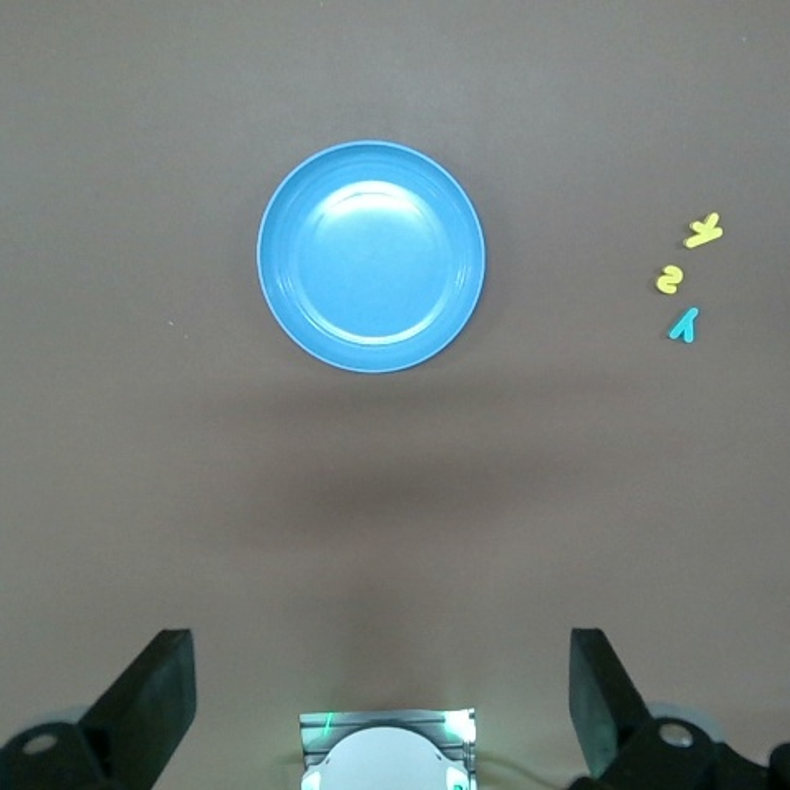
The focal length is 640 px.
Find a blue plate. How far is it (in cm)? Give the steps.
Location: (371, 231)
Edges: (371, 142), (371, 371)
Size in the image = 371 - 142 = 229 px
Real size: about 19.7 cm
Depth = focal length * real size / size in the image = 640 * 19.7 / 229 = 55.1 cm
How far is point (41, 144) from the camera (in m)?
0.547
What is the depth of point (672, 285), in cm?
58.7
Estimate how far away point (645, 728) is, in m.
0.105
